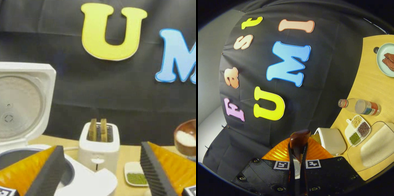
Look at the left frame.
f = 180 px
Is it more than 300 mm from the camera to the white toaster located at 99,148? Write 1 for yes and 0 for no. 1
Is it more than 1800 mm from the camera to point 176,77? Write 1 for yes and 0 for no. 0
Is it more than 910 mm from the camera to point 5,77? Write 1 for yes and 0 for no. 0
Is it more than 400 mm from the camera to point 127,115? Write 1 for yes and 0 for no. 1
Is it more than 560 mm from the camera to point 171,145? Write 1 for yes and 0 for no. 1
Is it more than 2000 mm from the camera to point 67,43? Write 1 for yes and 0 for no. 0
